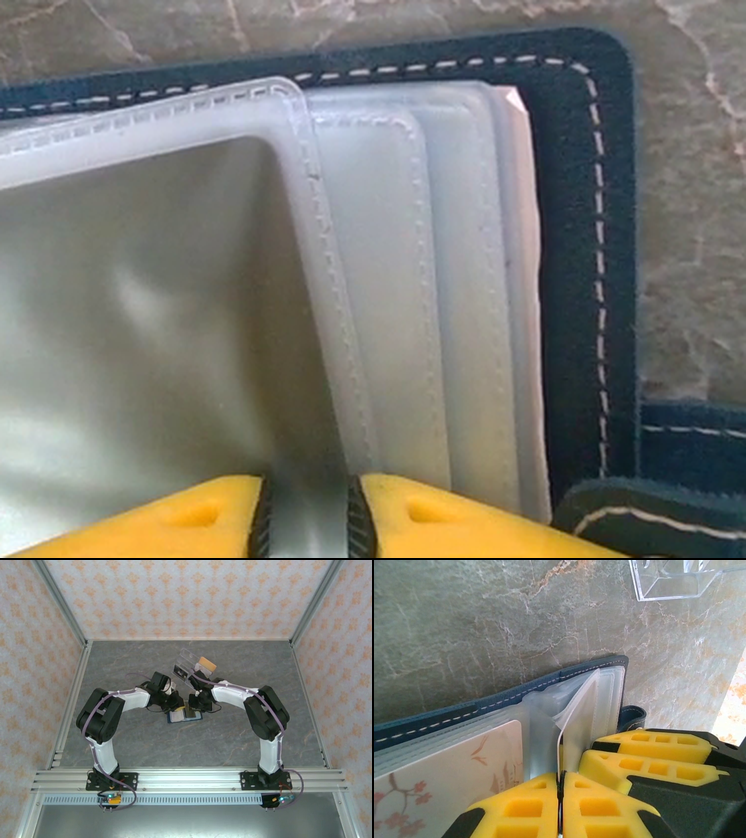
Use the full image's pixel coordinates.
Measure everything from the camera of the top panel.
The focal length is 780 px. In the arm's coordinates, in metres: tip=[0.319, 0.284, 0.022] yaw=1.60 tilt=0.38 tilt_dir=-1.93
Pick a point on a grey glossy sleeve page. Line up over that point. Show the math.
Grey glossy sleeve page: at (69, 342)
Where the gripper would land: (317, 506)
Gap right in the image ≈ -0.031 m
Gap up in the image ≈ 0.019 m
Image right, in the arm's axes = (cos(yaw), sin(yaw)) = (cos(1.60), sin(1.60)) = (-0.029, 1.000)
Image up, in the arm's axes = (-sin(yaw), cos(yaw)) = (-1.000, -0.029)
Move = gap right × image right + gap up × image up = -0.031 × (-0.029, 1.000) + 0.019 × (-1.000, -0.029) = (-0.018, -0.032) m
Goal = tip + move = (0.319, 0.284) + (-0.018, -0.032) = (0.301, 0.252) m
Distance to move = √((-0.018)² + (-0.032)²) = 0.037 m
Lined up already (within 0.02 m)? 0.037 ≥ 0.02, so no
